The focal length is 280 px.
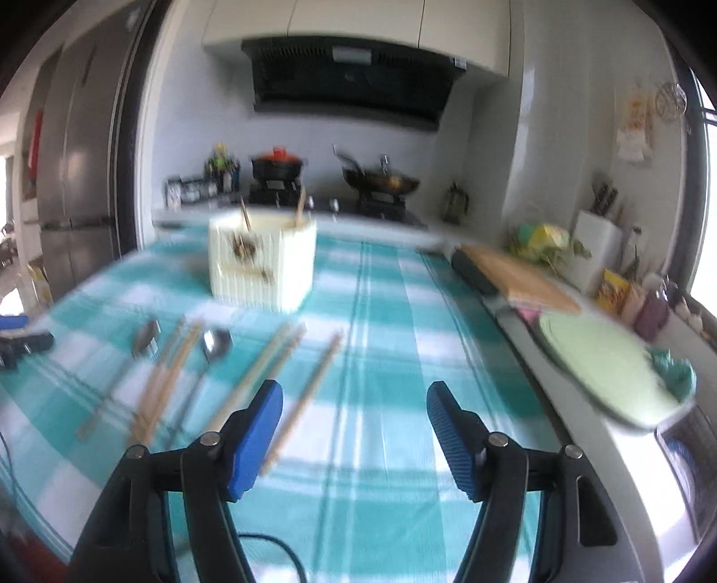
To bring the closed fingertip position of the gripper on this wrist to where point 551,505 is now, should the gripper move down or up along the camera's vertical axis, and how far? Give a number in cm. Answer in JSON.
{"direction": "down", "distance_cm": 2.3}

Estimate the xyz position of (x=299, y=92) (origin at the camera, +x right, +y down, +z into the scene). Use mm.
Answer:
(-244, -985, 941)

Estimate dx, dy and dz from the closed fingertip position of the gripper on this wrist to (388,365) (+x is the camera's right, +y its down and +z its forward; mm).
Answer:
(44, 35, 218)

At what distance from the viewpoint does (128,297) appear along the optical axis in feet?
1.248

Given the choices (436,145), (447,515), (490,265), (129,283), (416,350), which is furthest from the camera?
(436,145)

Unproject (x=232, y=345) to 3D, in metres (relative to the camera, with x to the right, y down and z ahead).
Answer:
(-0.158, 0.046, 0.335)

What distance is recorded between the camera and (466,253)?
654 millimetres

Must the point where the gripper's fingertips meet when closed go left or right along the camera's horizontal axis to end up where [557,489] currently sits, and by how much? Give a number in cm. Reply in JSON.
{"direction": "right", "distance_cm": 6.1}

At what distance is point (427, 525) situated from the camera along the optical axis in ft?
0.548

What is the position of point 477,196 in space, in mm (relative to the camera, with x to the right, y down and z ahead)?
(538, -495, 1044)

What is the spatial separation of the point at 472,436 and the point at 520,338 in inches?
15.09

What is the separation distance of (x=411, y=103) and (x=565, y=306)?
1.071 metres

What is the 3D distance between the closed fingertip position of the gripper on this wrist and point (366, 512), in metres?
0.134

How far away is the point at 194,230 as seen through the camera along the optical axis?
762mm

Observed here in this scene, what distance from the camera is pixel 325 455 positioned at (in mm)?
223

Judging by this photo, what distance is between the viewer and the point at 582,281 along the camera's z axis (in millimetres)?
635

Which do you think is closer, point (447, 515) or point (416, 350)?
point (447, 515)

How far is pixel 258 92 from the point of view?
3.034 feet

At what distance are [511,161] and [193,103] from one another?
1284mm

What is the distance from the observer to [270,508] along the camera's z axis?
16.7 centimetres

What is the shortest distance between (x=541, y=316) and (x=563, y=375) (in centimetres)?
13.6

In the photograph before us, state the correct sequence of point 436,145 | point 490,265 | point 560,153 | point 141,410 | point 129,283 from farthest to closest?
point 436,145
point 560,153
point 490,265
point 129,283
point 141,410

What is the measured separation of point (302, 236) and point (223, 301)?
0.173m

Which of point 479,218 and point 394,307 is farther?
point 479,218

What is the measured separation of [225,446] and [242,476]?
11mm

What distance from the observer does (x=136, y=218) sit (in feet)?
2.320

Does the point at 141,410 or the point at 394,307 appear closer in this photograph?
the point at 141,410
